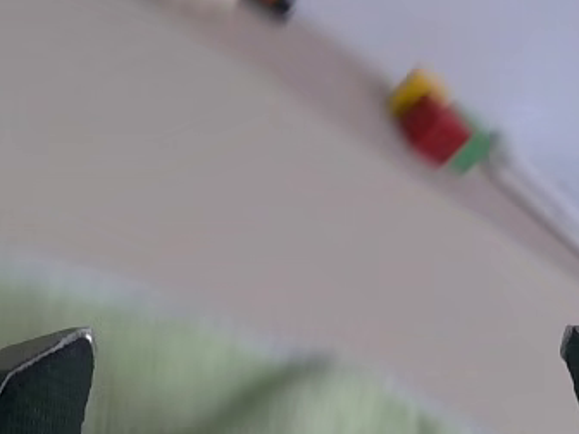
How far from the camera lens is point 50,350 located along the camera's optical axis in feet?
0.284

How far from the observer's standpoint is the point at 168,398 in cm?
19.2

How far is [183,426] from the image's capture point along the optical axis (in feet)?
0.615

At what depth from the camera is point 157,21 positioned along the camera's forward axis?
0.406m

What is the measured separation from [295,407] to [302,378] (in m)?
0.016

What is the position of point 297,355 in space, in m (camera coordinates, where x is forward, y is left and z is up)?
(0.252, -0.003, -0.052)

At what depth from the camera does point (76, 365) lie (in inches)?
3.80

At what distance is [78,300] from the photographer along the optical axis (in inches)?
7.79

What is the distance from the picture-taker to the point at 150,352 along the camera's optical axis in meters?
0.202

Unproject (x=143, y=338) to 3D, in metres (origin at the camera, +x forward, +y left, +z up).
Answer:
(0.205, 0.045, -0.037)

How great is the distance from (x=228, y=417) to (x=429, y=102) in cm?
44.2

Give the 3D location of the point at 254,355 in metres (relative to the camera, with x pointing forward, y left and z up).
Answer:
(0.234, 0.012, -0.049)

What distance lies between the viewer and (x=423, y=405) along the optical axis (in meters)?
0.288

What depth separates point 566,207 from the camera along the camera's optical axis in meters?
0.717
